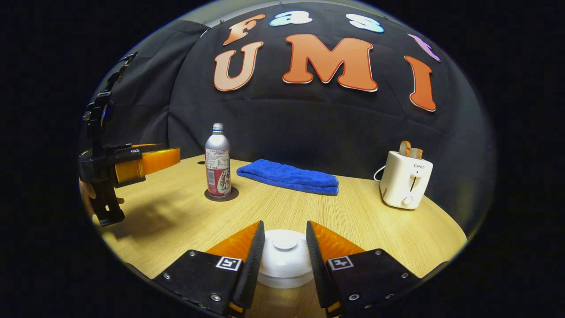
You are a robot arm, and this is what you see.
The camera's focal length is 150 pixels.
1. From this vantage point, how far off is pixel 212,149?
A: 12.1in B: 25.1in
A
2. From this vantage point, how far off is pixel 235,186?
A: 8.9in B: 34.7in C: 17.6in D: 68.6in
C
3. From this vantage point, how far off is pixel 277,110?
A: 69.8in B: 47.9in C: 22.5in D: 32.8in
C
4. From this vantage point, how far off is pixel 365,108?
A: 17.8in B: 36.0in C: 72.8in
A
5. From this vantage point, how far off is pixel 324,139?
A: 22.1in B: 10.1in
A
6. From this vantage point, how far off is pixel 201,162?
A: 25.5in B: 40.2in
A
